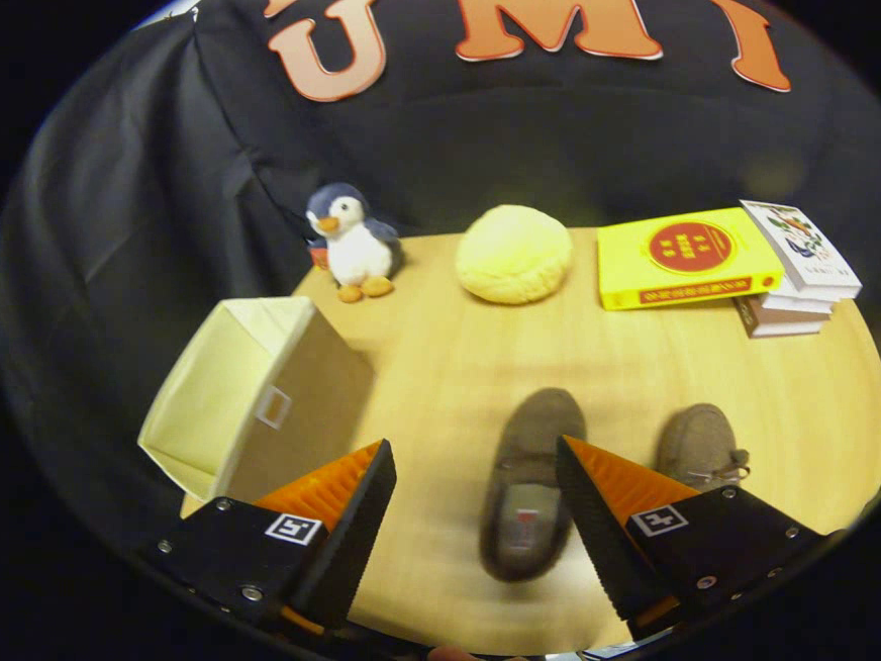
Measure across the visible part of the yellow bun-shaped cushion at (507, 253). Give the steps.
Physical size: about 15.7 cm
Edge pixels: (459, 241), (567, 268)
Size in the image = sqrt((567 - 459)^2 + (268 - 241)^2) = 111 px
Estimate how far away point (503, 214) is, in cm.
47.3
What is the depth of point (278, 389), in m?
0.260
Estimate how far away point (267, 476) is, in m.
0.226
